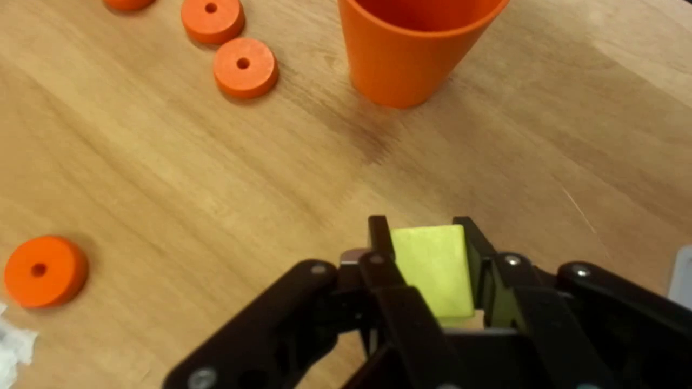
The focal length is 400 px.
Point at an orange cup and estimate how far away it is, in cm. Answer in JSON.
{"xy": [409, 37], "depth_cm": 15.6}
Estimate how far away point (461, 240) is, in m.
0.153
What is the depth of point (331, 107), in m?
0.239
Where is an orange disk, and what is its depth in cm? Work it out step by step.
Position in the image: (46, 269)
Edge pixels: (46, 236), (46, 306)
Span in the image = 306 - 236 = 70 px
Real span ≈ 3.5 cm
Distance from the camera = focal length · real span / span in the image = 400 · 3.5 / 70 = 20.0 cm
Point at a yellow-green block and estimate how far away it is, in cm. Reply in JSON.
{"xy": [428, 246], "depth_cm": 15.2}
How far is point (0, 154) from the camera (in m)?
0.225
